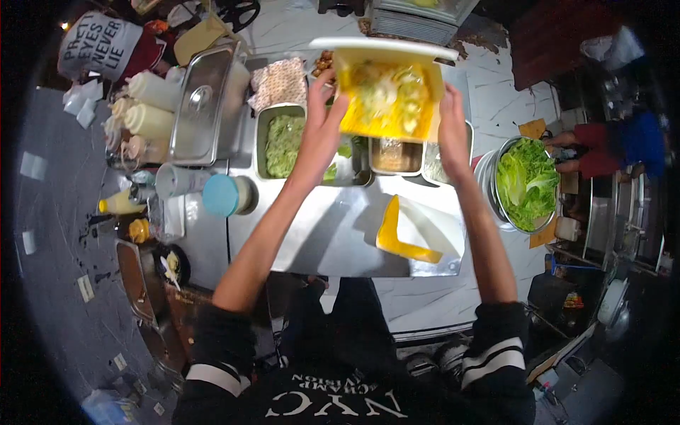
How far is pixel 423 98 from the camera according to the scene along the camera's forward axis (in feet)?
1.022

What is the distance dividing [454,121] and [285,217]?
275 mm

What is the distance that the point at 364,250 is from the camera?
577mm

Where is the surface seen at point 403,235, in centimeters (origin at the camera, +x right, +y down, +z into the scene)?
(10.7, 5.5, 40.1)

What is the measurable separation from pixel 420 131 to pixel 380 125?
0.233 feet

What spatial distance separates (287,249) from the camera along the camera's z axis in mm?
591

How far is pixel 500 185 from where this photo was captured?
1.587ft

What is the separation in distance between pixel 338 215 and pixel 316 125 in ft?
1.105

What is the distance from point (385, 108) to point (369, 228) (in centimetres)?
33.2

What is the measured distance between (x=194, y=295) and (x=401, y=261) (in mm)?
692

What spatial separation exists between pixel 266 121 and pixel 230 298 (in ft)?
1.378

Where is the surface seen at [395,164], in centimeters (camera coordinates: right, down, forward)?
(12.6, -11.0, 55.0)

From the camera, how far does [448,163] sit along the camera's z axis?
287mm

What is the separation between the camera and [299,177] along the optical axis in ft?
0.841

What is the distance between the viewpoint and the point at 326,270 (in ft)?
1.876

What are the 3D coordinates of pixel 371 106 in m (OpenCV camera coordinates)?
(0.039, -0.155, 0.310)

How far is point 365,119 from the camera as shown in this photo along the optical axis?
0.318m

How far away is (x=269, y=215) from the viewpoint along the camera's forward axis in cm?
26.5
